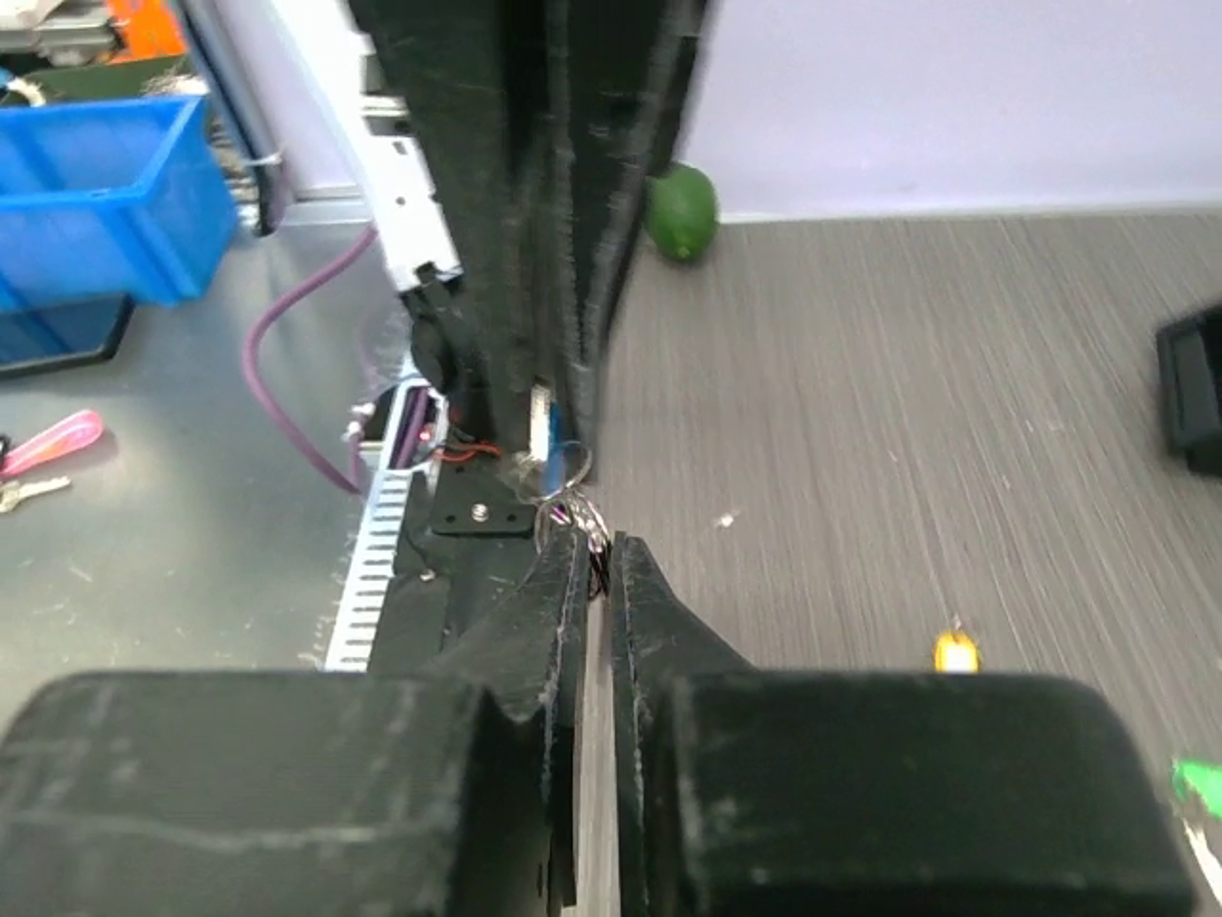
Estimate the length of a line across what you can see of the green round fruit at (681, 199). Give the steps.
Real size ≈ 7.7 cm
Endpoints: (681, 165), (681, 260)
Size in the image = 260 - 165 = 95 px
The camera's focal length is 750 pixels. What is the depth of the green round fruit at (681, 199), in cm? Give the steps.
Distance = focal length × real size / size in the image = 750 × 7.7 / 95 = 60.8 cm
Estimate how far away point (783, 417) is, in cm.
53.3
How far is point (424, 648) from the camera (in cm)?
43.6
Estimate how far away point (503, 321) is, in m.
0.148
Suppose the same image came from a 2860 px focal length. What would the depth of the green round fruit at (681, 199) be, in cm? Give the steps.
Distance = focal length × real size / size in the image = 2860 × 7.7 / 95 = 231.8 cm
